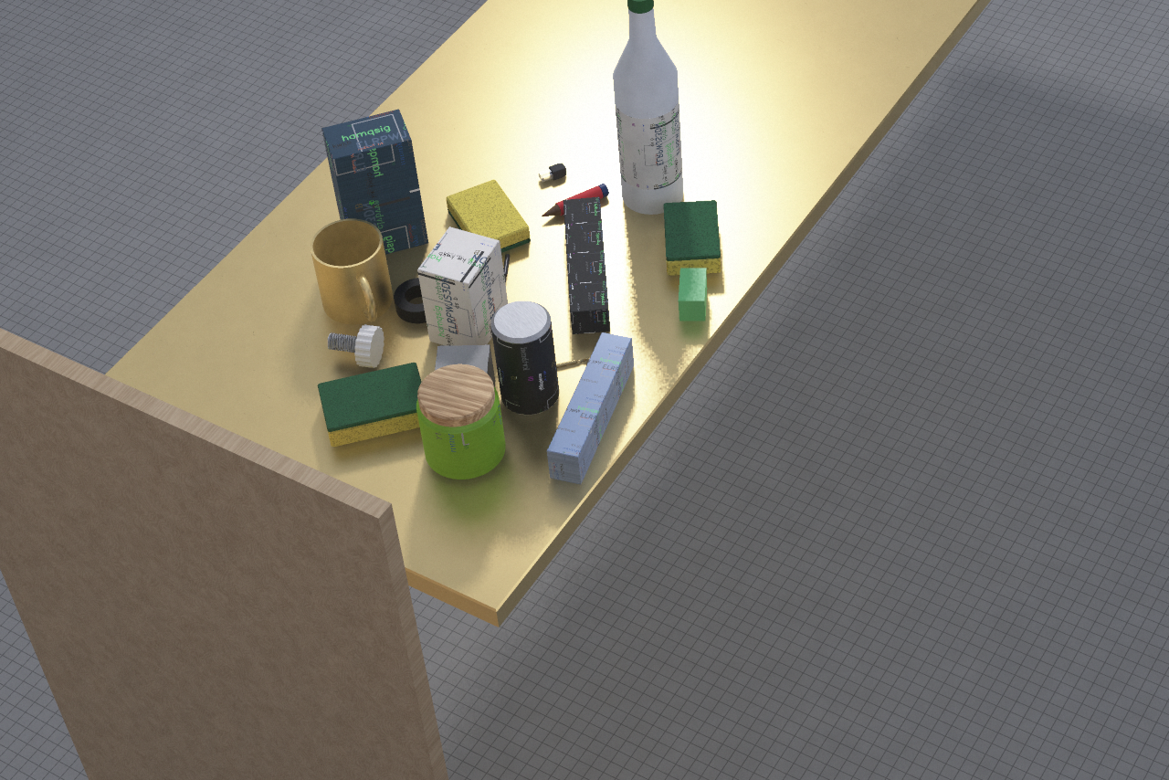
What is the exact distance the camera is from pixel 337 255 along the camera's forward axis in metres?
2.584

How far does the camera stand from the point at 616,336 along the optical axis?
2.453m

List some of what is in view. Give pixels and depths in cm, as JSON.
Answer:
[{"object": "jar", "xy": [460, 422], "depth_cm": 231.4}]

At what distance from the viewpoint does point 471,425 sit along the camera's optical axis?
232.3 cm

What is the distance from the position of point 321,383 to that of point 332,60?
198.3cm

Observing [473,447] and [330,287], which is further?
[330,287]

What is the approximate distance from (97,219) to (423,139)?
4.698ft

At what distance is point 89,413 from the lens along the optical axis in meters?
2.119

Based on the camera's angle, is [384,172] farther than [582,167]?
No

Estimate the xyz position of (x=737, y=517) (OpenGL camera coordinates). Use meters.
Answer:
(0.241, -0.201, -3.436)

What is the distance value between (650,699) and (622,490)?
16.10 inches

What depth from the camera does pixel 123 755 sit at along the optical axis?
2696 millimetres

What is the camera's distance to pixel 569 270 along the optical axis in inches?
100.23

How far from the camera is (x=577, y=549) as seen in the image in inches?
134.42

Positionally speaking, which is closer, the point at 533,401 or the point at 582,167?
the point at 533,401

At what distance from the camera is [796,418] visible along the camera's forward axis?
3572mm

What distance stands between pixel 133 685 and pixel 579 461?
1.997 feet

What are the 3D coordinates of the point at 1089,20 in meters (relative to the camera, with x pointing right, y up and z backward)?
(0.980, 0.718, -4.238)
